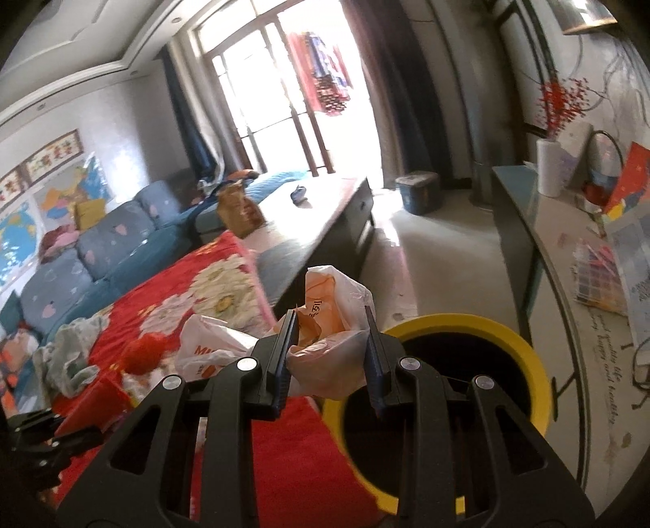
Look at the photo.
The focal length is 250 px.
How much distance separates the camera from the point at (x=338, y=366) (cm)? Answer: About 9.4 centimetres.
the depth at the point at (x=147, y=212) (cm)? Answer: Estimated at 233.2 centimetres.
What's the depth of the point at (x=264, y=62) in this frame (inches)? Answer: Estimated at 77.9 inches.
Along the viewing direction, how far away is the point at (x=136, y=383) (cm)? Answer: Maybe 23.4 centimetres.
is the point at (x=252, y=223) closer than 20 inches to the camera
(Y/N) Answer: N
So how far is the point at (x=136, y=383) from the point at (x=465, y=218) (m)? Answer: It comes to 1.774 metres.
